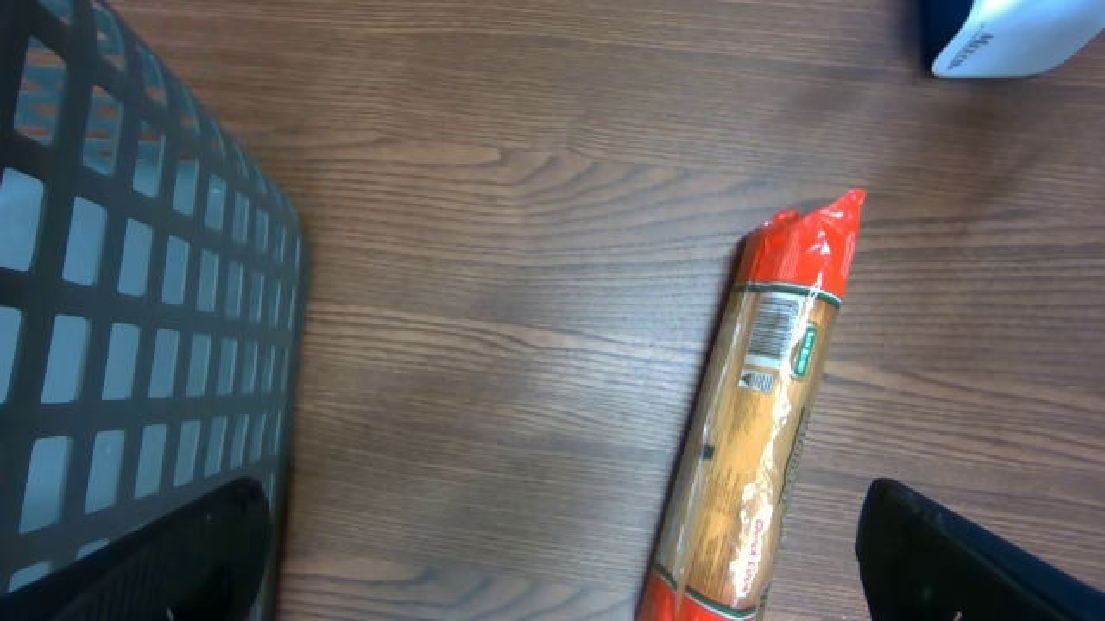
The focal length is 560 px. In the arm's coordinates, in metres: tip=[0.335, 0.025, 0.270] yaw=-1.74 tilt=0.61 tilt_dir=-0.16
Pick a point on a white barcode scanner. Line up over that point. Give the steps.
White barcode scanner: at (988, 37)
Going straight down, the gripper lands at: (552, 428)
Error right in the picture ~ 0.275 m
Error up in the picture ~ 0.251 m
Picture right, in the arm's axes = (cos(yaw), sin(yaw)) = (cos(-1.74), sin(-1.74)) = (-0.168, -0.986)
Picture up, in the arm's axes = (-sin(yaw), cos(yaw)) = (0.986, -0.168)
Move = error right * picture right + error up * picture up = 0.275 * (-0.168, -0.986) + 0.251 * (0.986, -0.168) = (0.201, -0.313) m
New position = tip + move = (0.335, 0.025) + (0.201, -0.313) = (0.536, -0.288) m
Distance to move = sqrt(0.201**2 + (-0.313)**2) = 0.372 m
Lined up already (within 0.02 m)? 0.372 >= 0.02, so no
